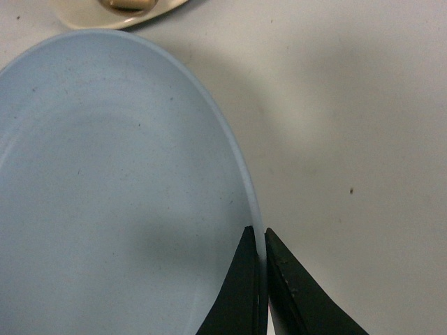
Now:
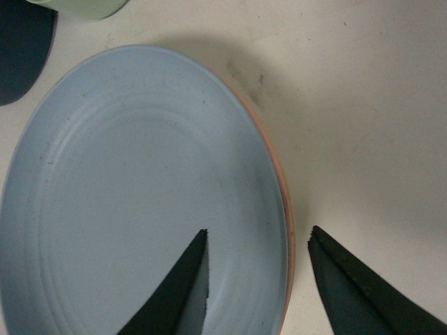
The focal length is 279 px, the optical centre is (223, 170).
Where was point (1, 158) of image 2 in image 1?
out of view
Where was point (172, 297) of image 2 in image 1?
on the gripper
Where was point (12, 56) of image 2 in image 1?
out of view
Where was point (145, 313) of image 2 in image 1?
on the gripper
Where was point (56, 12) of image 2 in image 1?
out of view
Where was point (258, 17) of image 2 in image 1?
out of view
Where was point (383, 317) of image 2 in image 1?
on the gripper
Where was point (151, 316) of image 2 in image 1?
on the gripper
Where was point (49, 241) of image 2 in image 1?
out of view
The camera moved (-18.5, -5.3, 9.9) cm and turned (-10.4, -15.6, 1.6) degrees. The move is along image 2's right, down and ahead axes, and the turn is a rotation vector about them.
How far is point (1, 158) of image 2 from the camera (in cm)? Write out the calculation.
Same point in image 1: out of view, so can't triangulate
Depth by eye ~ 29.2 cm
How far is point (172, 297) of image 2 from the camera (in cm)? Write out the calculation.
Same point in image 1: it moves with the camera, so can't triangulate
Depth by eye ~ 7.1 cm
